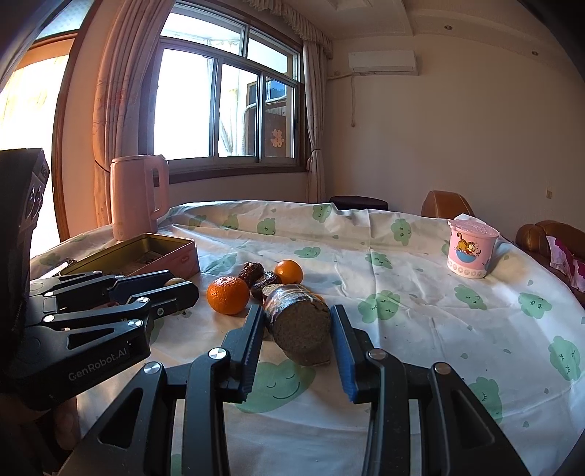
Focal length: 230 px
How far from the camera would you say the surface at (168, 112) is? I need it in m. approximately 1.086 m
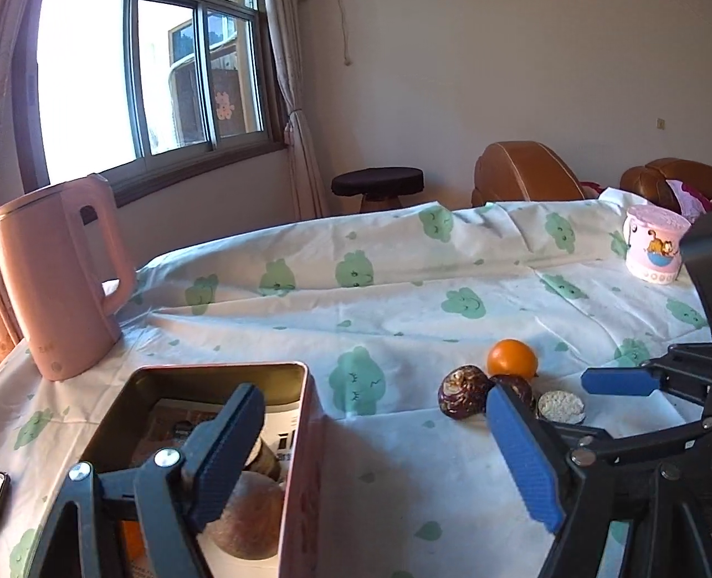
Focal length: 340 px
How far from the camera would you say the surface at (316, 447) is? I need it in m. approximately 0.185 m
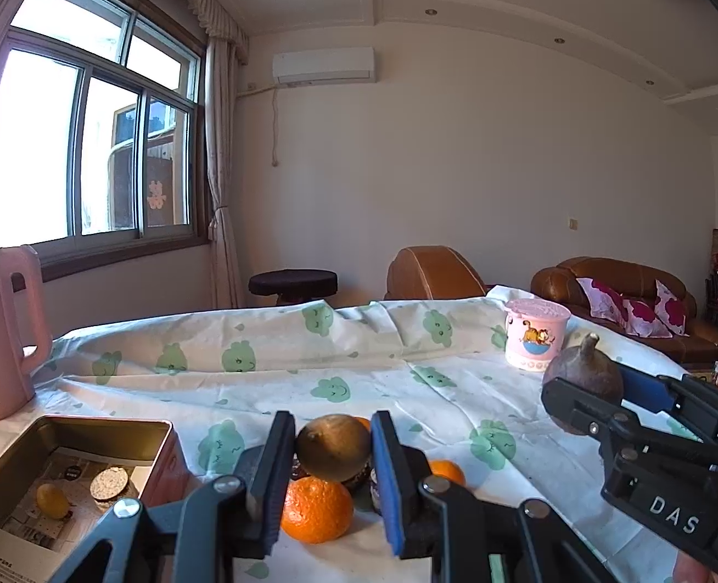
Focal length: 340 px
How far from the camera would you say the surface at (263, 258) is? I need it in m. approximately 2.579 m
